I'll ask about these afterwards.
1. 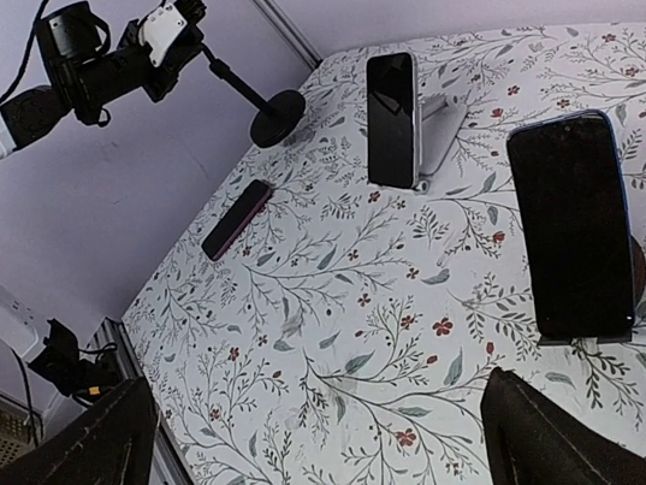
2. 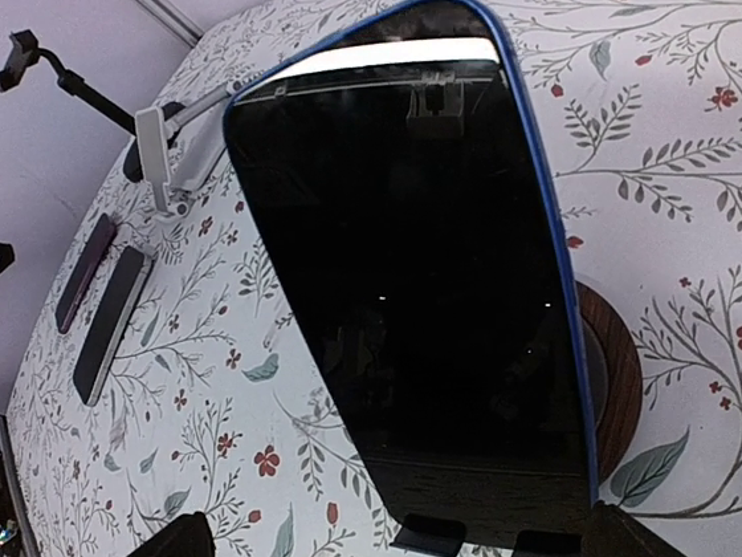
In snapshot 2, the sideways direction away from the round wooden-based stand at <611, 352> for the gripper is left.
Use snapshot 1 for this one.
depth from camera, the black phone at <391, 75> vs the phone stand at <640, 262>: farther
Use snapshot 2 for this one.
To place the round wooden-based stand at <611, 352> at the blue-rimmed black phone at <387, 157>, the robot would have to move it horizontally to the left in the image.
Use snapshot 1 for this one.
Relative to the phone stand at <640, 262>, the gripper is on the left.
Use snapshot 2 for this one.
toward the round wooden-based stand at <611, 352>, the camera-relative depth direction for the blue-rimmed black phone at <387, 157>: farther
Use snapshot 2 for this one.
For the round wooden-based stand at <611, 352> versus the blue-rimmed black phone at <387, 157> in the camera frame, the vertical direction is down.
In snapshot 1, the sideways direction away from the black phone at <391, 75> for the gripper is left.
